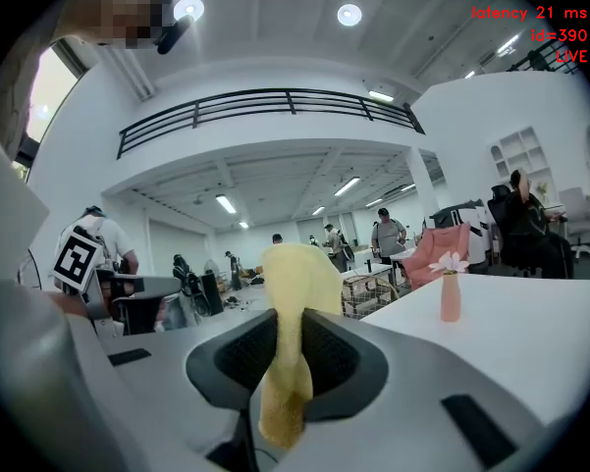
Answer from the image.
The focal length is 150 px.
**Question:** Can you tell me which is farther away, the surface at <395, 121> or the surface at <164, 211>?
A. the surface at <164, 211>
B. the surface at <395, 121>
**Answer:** A. the surface at <164, 211>

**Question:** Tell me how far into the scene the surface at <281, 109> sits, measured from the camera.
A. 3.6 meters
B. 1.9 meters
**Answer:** B. 1.9 meters

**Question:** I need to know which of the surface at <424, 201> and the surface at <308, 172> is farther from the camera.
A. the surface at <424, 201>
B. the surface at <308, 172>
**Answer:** B. the surface at <308, 172>

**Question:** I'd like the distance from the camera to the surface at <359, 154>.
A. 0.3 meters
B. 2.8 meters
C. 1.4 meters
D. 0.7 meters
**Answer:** B. 2.8 meters

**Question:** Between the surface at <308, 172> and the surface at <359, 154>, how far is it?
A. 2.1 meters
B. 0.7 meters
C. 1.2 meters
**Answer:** C. 1.2 meters

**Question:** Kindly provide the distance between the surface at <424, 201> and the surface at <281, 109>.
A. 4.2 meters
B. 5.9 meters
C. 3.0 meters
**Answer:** C. 3.0 meters

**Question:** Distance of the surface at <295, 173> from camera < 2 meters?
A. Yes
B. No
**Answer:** B. No

